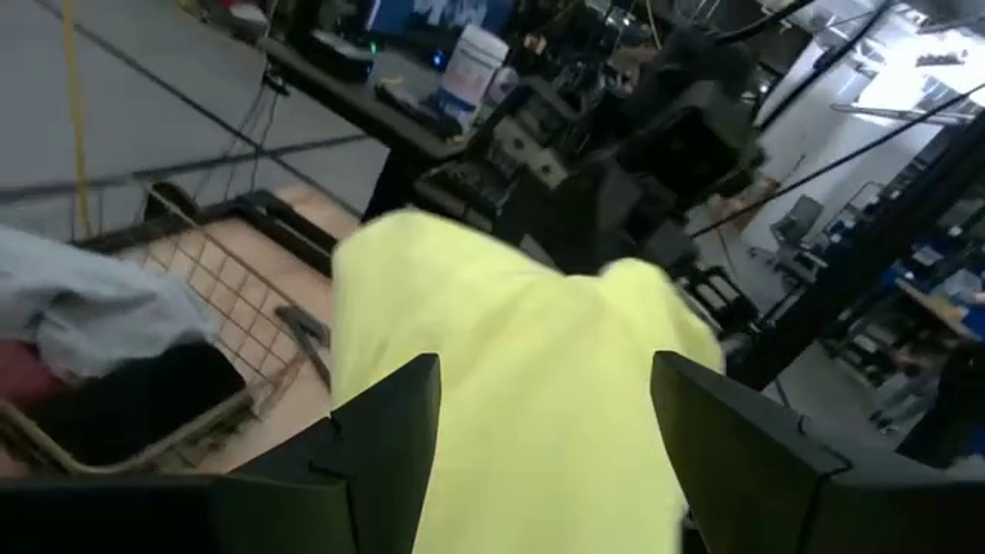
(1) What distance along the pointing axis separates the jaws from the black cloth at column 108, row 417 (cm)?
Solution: Around 20.6 centimeters to go.
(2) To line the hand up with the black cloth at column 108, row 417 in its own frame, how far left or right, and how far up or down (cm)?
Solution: It's 29.3 centimeters to the left and 16.0 centimeters down in the gripper's frame.
